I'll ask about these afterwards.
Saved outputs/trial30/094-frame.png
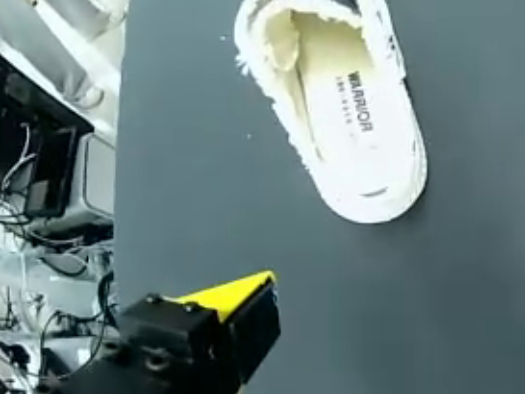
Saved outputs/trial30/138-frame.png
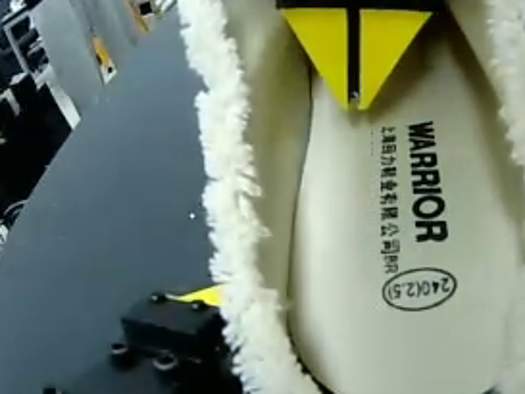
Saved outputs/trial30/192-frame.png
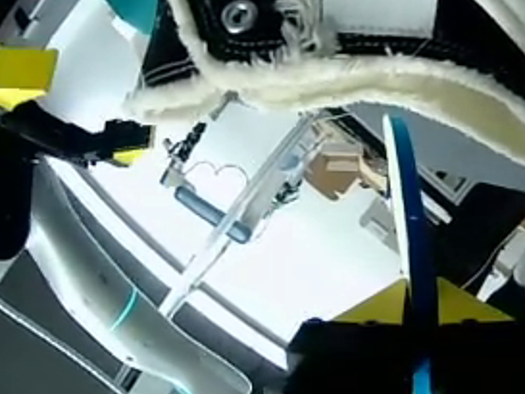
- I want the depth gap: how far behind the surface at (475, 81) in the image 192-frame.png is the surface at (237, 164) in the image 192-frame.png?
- The surface at (237, 164) in the image 192-frame.png sits deeper in the scene than the surface at (475, 81) in the image 192-frame.png, by 3.107 m.
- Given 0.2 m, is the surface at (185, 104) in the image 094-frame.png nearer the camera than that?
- Nope
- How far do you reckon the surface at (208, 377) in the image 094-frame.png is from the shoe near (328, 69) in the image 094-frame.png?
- The real-world distance between the surface at (208, 377) in the image 094-frame.png and the shoe near (328, 69) in the image 094-frame.png is approximately 0.249 m.
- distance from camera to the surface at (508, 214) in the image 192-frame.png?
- The distance between the lens and the surface at (508, 214) in the image 192-frame.png is 1.715 m.
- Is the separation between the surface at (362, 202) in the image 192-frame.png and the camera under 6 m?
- Yep
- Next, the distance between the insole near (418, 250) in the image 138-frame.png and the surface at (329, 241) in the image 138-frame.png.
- The real-world distance between the insole near (418, 250) in the image 138-frame.png and the surface at (329, 241) in the image 138-frame.png is approximately 0.023 m.
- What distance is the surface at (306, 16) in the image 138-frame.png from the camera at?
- The distance from the camera to the surface at (306, 16) in the image 138-frame.png comes out to 0.106 m.
